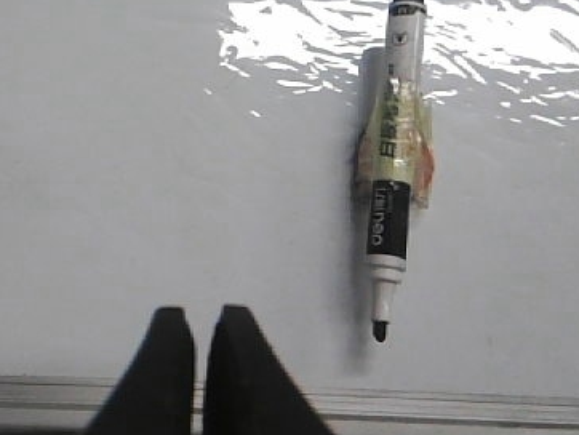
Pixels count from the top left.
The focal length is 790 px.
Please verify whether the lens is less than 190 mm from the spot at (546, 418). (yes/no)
No
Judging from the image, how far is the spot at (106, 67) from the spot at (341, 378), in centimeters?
They're about 15.3 cm apart.
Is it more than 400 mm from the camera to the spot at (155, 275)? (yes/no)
No
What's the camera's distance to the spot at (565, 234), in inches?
13.1 in.
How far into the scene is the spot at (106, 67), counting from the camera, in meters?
It's 0.317 m away.
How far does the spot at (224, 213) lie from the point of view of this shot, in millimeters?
310 mm, roughly.
